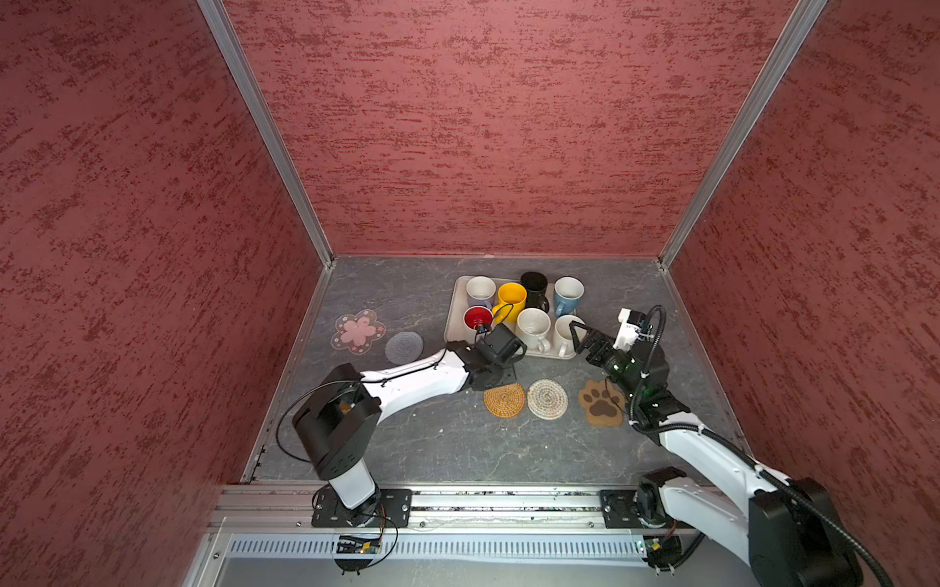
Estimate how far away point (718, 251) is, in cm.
100.8
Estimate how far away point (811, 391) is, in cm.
72.2
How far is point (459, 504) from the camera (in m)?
0.774
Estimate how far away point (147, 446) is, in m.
0.604
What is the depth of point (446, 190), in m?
1.057
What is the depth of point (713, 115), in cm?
89.1
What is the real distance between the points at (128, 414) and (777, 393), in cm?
125.5
